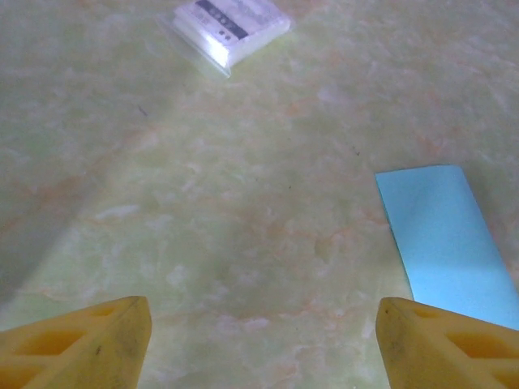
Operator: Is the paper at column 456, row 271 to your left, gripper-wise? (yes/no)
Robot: No.
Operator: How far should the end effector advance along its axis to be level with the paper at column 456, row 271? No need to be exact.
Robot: 14 centimetres.
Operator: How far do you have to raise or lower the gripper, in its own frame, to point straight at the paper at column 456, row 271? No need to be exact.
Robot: 12 centimetres down.
